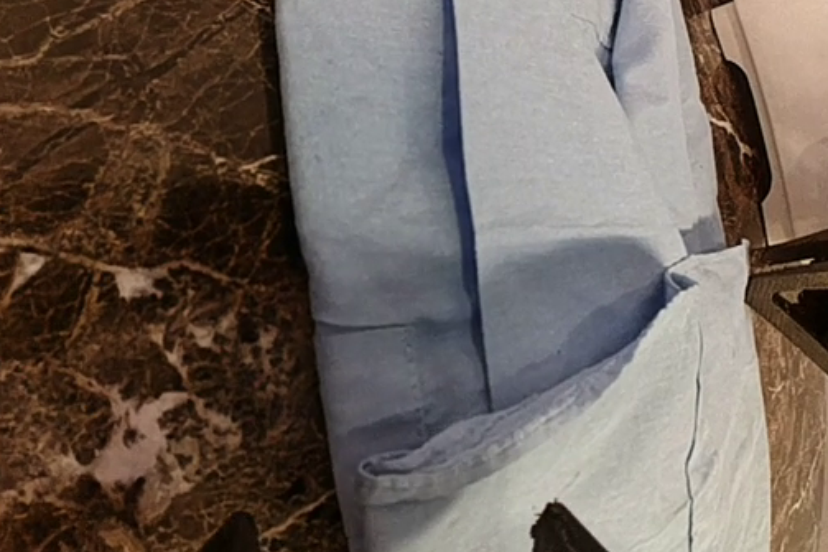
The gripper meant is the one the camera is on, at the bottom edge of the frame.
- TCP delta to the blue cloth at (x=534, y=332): Right 3.7 cm, then up 0.3 cm, then forward 6.3 cm.
